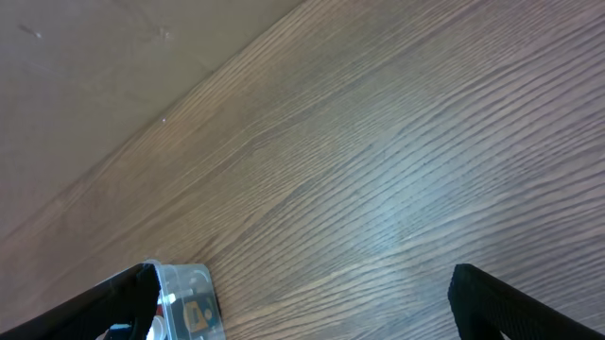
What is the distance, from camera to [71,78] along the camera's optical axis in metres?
0.44

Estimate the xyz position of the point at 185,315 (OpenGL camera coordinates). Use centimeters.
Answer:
(-14.1, -18.2, -37.7)

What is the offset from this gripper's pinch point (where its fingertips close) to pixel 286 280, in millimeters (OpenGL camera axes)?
(-17, -112, -308)

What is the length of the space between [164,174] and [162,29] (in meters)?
0.23

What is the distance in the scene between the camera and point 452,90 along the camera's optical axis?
14.16 inches

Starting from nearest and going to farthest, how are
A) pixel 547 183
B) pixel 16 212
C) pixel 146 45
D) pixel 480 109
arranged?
1. pixel 547 183
2. pixel 480 109
3. pixel 146 45
4. pixel 16 212

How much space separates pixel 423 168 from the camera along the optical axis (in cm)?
35.7

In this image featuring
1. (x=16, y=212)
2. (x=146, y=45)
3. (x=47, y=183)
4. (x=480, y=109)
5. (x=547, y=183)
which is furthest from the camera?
(x=16, y=212)

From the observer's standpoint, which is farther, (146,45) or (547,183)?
(146,45)

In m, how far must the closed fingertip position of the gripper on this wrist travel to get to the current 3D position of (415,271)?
0.29

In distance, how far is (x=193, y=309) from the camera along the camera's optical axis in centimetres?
39.4

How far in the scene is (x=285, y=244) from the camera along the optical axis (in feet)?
1.36

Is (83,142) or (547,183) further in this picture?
(83,142)

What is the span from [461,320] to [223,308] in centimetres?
41.1

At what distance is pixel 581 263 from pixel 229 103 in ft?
1.56

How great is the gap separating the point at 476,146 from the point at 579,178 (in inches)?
3.69

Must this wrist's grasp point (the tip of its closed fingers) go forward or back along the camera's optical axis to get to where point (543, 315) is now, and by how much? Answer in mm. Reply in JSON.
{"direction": "back", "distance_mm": 33}

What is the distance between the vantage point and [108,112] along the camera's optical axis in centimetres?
51.7

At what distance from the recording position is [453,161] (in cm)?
34.6

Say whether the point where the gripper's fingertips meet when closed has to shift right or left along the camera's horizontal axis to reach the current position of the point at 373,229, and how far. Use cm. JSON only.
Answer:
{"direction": "right", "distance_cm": 8.9}

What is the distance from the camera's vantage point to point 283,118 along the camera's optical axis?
45.0cm

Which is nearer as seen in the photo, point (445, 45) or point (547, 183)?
point (547, 183)

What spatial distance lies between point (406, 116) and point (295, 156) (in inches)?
6.11

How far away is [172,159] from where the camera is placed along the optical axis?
20.83 inches

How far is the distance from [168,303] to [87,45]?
353 millimetres

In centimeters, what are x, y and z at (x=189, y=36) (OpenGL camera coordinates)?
(-16.4, 19.7, -45.4)

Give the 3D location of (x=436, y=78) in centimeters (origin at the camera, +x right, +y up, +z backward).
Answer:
(16.5, 10.9, -36.9)
